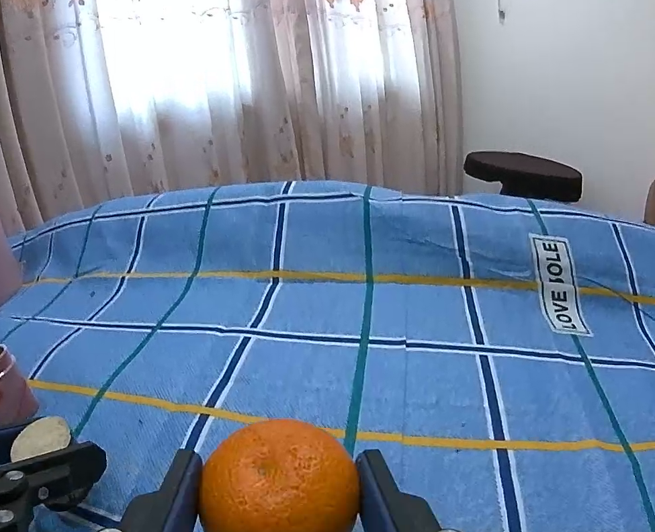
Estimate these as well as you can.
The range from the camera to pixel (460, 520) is 5 in.
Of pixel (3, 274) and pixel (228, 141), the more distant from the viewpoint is pixel (228, 141).
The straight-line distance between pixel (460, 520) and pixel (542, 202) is 12 in.
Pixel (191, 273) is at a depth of 14 in.
